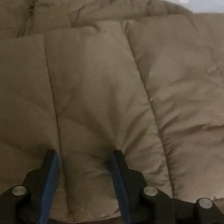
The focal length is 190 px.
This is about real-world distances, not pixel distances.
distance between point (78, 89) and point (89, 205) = 0.079 m.
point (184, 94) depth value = 0.134 m.
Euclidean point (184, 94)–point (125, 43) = 0.065 m.
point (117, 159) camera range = 0.104 m.
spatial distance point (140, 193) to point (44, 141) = 0.069 m.
